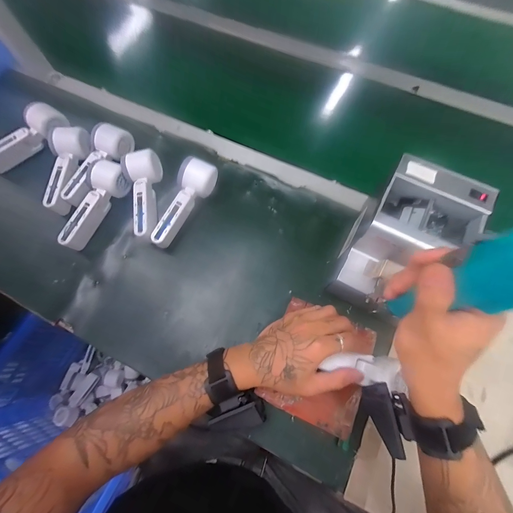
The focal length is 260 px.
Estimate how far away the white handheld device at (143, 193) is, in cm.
45.5
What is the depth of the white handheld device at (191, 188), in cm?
45.2
